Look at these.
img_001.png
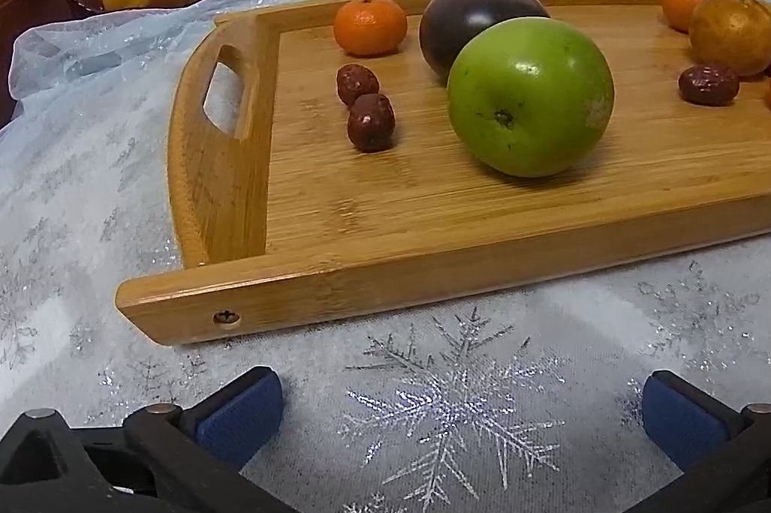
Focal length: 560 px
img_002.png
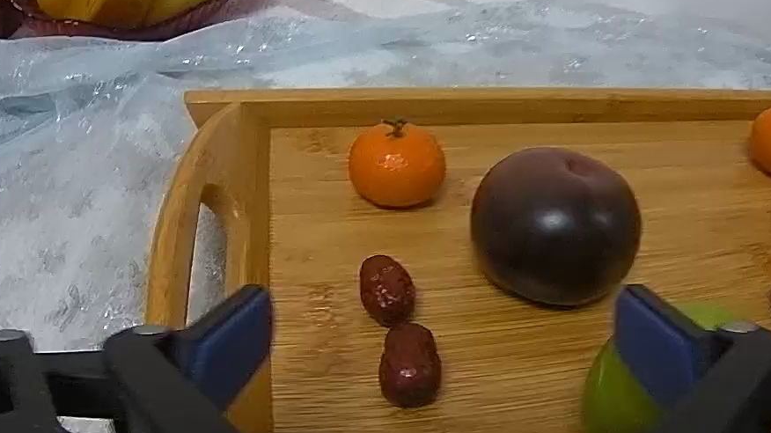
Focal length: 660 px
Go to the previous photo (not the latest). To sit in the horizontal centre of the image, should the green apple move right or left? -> left
